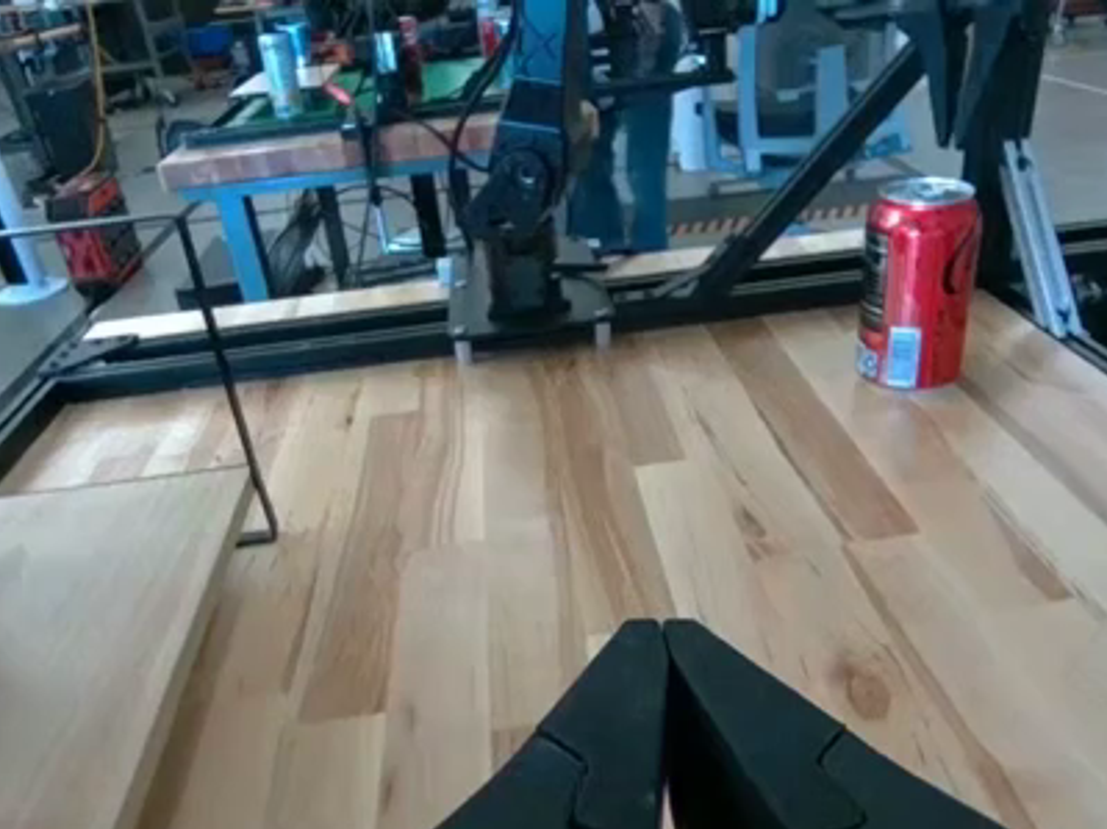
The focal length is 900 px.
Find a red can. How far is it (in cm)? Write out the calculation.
Position in the image: (925, 223)
Endpoints: (912, 385), (927, 178)
Apparent span = √((927 − 912)² + (385 − 178)²) = 208 px
Actual span ≈ 12.4 cm
Distance from the camera = focal length × actual span / apparent span = 900 × 12.4 / 208 = 53.7 cm
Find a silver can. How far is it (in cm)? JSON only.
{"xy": [278, 54], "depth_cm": 186.3}
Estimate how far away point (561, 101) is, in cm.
60.2
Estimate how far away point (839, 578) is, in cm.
43.0
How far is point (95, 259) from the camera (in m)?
3.500
